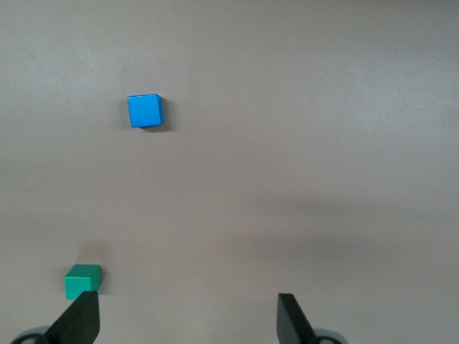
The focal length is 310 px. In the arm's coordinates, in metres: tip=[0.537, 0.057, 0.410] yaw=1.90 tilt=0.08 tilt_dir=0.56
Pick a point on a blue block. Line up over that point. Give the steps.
Blue block: pixel (145, 106)
Where the gripper would land: (199, 179)
Error right in the picture ≈ -0.083 m
Error up in the picture ≈ 0.129 m
Picture right, in the arm's axes = (cos(yaw), sin(yaw)) = (cos(1.90), sin(1.90)) = (-0.323, 0.946)
Picture up, in the arm's axes = (-sin(yaw), cos(yaw)) = (-0.946, -0.323)
Move = error right × picture right + error up × picture up = -0.083 × (-0.323, 0.946) + 0.129 × (-0.946, -0.323) = (-0.095, -0.120) m
Goal = tip + move = (0.537, 0.057) + (-0.095, -0.120) = (0.442, -0.063) m
Distance to move = √((-0.095)² + (-0.120)²) = 0.153 m
Already lined up (within 0.02 m)? 0.153 ≥ 0.02, so no
